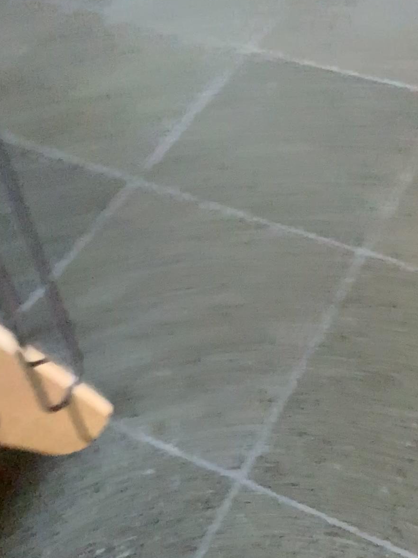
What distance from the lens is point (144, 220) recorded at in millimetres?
2026

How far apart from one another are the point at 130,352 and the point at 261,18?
1.44 meters

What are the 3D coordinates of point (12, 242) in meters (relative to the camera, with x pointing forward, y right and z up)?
(2.00, -0.50, 0.09)

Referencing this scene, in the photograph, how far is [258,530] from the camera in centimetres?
143

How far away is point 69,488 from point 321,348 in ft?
2.03

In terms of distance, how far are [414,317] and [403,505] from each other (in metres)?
0.48

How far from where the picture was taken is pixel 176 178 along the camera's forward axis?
2.13 metres

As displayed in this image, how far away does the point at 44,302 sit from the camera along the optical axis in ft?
6.10

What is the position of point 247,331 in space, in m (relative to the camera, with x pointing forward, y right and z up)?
(1.75, 0.09, -0.12)

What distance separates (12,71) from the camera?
254 centimetres

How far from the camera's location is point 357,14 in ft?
8.59

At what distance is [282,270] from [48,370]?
0.60 m

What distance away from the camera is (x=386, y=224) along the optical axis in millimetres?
1943

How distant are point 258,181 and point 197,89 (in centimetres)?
48

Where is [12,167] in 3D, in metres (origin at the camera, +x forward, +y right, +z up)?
(2.19, -0.55, 0.31)

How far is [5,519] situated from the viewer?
58.6 inches

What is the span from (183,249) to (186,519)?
73cm

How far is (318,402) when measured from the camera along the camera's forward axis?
1.61 m
